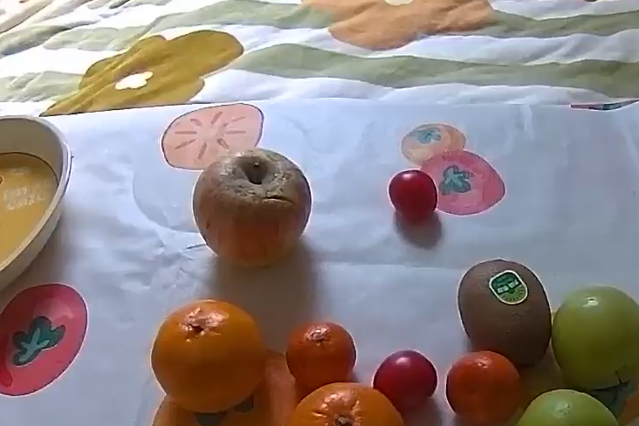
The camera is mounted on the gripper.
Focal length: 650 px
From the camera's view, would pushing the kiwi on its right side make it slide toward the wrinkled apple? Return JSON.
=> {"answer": "yes"}
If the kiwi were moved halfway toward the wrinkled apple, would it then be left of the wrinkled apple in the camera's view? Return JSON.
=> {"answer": "no"}
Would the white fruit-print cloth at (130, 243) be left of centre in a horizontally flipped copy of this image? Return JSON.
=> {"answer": "no"}
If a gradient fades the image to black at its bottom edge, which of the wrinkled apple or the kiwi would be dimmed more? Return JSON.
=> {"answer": "the kiwi"}
